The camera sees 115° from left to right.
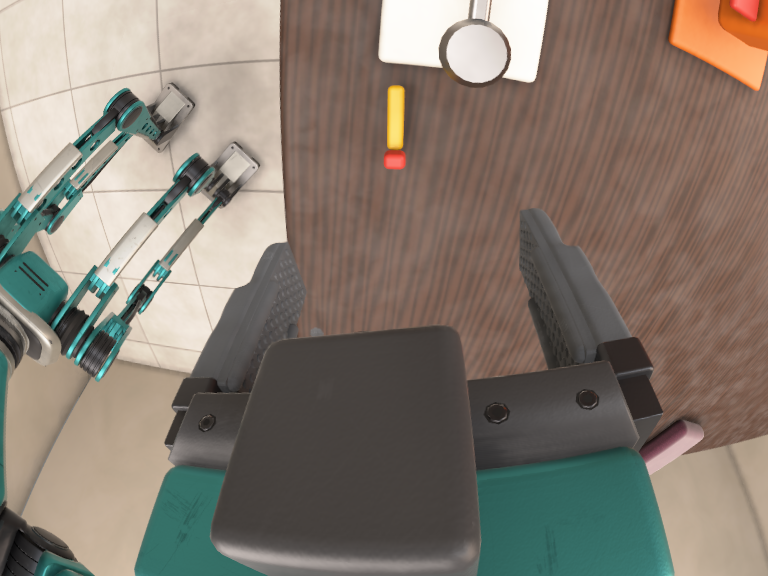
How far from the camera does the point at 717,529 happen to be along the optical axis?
3.529ft

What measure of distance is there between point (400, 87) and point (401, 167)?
0.193ft

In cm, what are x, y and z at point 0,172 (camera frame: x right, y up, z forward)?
(-155.2, 46.7, 93.9)

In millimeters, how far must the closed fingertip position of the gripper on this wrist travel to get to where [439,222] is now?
190

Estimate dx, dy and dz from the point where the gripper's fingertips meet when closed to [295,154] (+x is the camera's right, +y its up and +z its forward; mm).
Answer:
(-83, 97, 145)

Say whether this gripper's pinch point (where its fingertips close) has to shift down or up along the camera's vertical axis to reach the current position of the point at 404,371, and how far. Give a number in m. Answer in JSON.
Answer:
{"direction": "down", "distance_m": 0.026}

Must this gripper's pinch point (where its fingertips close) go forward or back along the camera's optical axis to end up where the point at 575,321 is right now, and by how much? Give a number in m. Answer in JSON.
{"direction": "back", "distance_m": 0.066}

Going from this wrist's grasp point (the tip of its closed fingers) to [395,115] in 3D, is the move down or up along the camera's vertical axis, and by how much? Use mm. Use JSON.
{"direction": "up", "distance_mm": 109}

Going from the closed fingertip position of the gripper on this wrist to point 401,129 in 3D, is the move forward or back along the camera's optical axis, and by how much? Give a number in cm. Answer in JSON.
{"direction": "forward", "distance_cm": 10.5}

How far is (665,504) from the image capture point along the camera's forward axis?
124.1 cm

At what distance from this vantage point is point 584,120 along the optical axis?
267 mm

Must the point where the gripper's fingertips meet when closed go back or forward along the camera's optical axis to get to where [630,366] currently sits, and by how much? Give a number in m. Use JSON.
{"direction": "back", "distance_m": 0.083}

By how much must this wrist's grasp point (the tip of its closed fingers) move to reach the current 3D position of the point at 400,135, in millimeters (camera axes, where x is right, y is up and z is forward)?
(3, 97, 108)

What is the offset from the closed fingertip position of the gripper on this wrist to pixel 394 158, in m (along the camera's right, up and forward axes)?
(-0.001, 0.078, 0.107)

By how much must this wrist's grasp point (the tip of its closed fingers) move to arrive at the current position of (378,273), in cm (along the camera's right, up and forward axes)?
(-1.4, 0.0, 21.8)

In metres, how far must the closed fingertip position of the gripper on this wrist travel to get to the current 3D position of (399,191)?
0.177

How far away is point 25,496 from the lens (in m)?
1.027

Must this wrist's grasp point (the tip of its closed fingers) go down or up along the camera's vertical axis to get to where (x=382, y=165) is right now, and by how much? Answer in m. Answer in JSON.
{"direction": "up", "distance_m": 0.087}
